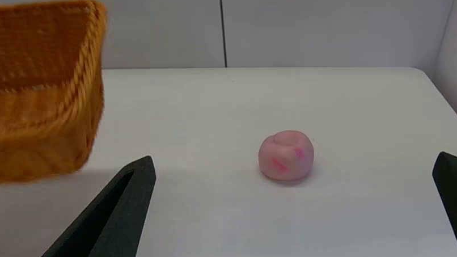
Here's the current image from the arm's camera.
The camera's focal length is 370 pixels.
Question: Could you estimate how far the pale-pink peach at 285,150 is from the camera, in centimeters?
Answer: about 39.2 centimeters

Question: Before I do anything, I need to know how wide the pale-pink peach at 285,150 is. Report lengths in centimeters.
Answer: about 6.0 centimeters

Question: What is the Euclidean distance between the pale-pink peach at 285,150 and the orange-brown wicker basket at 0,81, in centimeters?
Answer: about 28.7 centimeters

